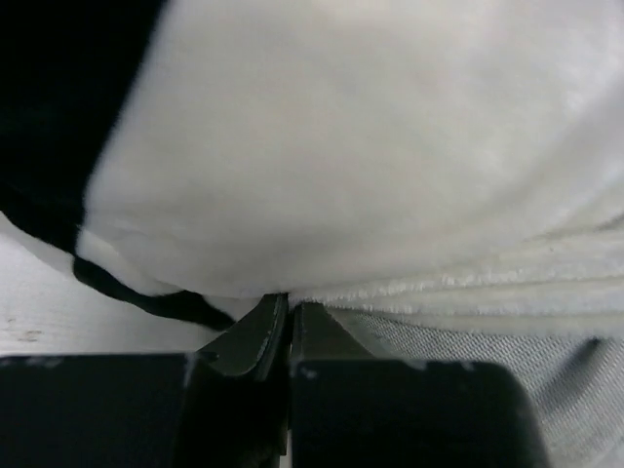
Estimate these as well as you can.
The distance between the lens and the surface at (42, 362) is 3.3 centimeters.
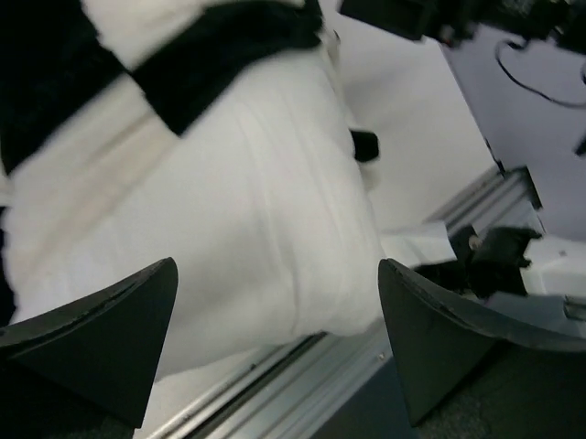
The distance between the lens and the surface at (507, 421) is 6.3 centimeters.
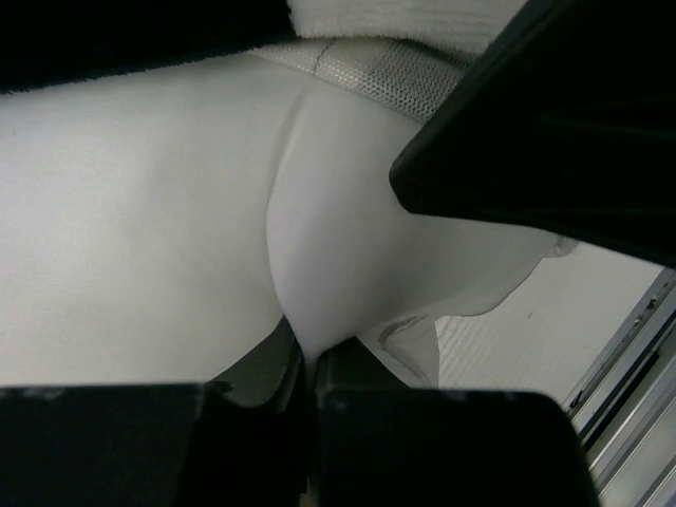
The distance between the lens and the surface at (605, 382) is 29.2 centimeters.
